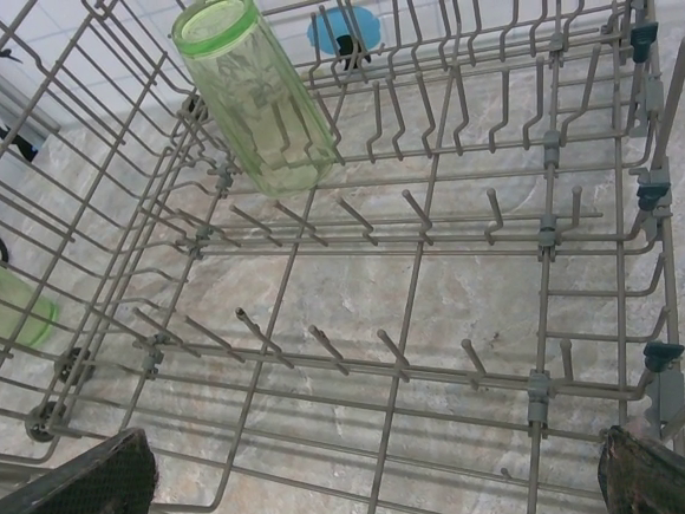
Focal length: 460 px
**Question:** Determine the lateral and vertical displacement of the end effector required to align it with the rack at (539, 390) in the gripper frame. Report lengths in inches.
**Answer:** 3.7 inches right, then 3.7 inches down

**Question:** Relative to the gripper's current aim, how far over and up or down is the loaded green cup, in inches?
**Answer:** 3.1 inches left, then 1.8 inches up

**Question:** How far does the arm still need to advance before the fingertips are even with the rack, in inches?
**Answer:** 5.5 inches

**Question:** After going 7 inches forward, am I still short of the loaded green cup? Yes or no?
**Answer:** Yes

